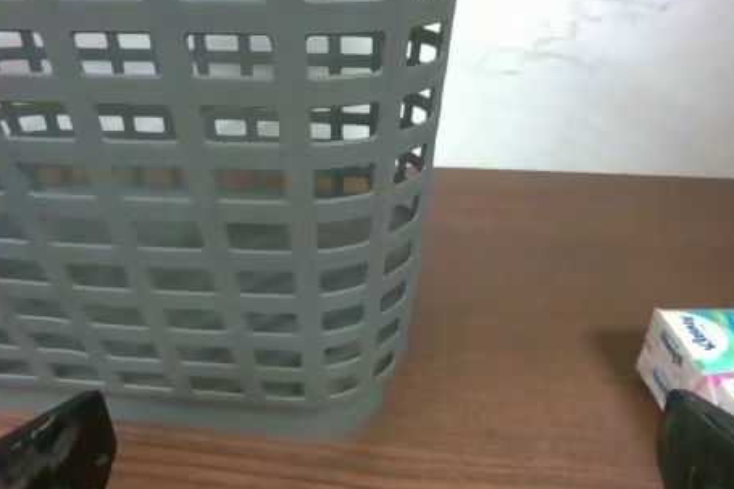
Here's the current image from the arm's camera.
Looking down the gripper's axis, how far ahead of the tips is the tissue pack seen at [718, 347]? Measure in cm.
The tissue pack seen at [718, 347]: 15 centimeters.
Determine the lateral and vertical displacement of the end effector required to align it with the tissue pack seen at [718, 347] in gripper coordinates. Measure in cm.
You'd move 17 centimeters to the right and 10 centimeters down.
